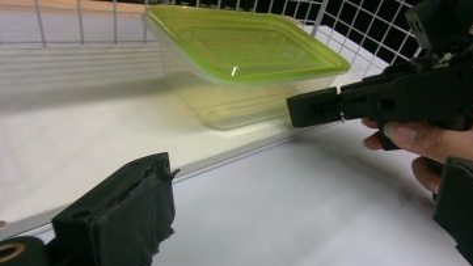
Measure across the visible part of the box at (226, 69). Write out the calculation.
Physical size: about 14.0 cm
Edge pixels: (164, 65), (334, 78)
Apparent size = sqrt((334 - 164)^2 + (78 - 65)^2) = 170 px
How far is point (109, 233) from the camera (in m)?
0.06
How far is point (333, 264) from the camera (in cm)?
17.5
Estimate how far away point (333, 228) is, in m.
0.20
